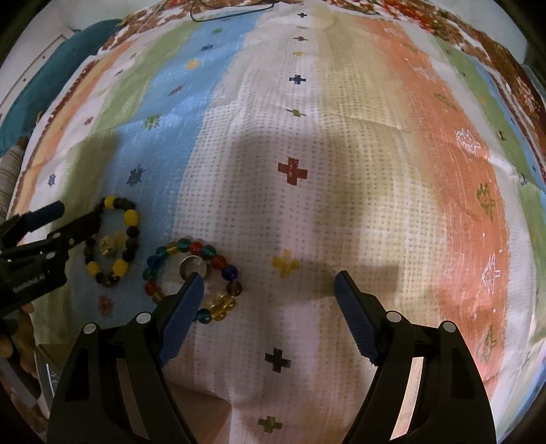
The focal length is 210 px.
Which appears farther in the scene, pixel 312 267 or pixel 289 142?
pixel 289 142

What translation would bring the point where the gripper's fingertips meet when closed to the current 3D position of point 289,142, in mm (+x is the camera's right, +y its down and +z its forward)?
(11, -93, 12)

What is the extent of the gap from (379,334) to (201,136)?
175 mm

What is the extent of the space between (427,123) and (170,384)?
0.31m

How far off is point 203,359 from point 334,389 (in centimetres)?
8.3

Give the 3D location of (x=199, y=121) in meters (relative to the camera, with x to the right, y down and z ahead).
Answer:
(-0.064, -0.089, 0.160)

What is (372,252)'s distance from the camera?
0.12 metres

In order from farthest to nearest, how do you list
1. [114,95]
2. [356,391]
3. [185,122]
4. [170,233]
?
[114,95], [185,122], [170,233], [356,391]

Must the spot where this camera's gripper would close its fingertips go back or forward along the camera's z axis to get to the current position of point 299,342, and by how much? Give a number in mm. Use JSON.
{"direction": "back", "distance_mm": 26}

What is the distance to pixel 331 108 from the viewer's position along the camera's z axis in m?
0.15

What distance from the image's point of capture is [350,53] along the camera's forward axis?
0.599ft

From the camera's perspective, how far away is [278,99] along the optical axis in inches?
6.23

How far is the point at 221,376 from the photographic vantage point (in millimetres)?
103

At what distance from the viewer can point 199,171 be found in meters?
0.14

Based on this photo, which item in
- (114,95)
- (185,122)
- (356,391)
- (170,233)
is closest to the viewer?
(356,391)

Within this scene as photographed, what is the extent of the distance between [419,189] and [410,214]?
0.02m

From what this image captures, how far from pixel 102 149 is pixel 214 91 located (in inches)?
5.75

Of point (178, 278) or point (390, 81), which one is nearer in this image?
point (178, 278)

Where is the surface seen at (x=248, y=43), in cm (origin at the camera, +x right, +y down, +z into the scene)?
(-3.2, -24.2, 20.5)

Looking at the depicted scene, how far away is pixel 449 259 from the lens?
0.11 meters

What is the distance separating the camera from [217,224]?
13.0cm

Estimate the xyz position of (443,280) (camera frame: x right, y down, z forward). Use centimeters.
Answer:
(11.9, 4.0, 10.6)

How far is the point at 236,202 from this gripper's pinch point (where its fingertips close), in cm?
5.5

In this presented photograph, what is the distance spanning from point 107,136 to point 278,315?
26.3 cm

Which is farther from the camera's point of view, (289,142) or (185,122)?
(185,122)

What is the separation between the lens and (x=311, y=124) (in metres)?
0.15

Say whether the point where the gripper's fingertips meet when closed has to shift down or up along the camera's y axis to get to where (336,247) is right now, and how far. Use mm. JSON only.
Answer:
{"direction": "up", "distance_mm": 22}
